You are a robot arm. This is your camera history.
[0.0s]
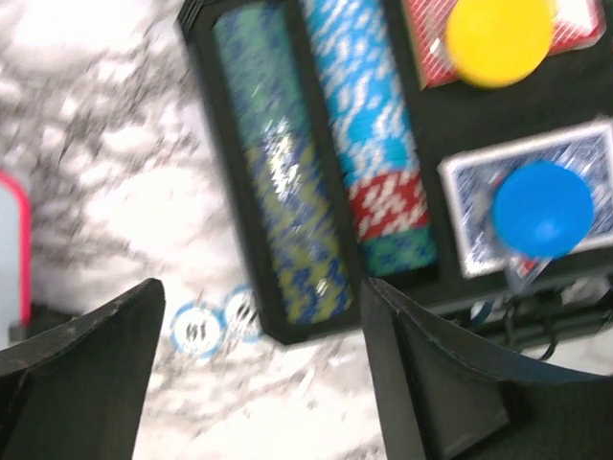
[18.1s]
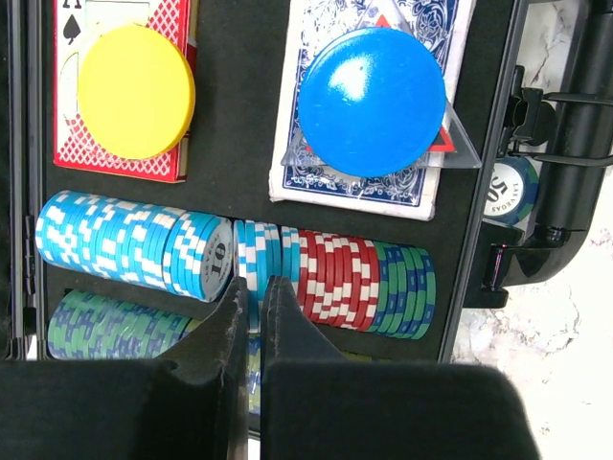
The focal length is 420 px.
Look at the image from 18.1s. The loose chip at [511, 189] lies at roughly 21 centimeters from the camera.
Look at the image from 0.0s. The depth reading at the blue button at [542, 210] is 21 centimeters.
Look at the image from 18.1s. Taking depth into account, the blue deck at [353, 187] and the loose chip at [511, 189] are 9 centimeters apart.
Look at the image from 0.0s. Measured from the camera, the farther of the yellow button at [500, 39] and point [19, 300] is point [19, 300].
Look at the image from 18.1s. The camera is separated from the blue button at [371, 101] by 14 centimeters.
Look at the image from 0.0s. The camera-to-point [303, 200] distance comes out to 22 centimeters.
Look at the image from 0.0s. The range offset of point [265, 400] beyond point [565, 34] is 9 centimeters.
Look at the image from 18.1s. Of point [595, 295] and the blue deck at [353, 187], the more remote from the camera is point [595, 295].
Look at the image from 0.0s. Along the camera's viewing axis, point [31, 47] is 28 centimeters out.
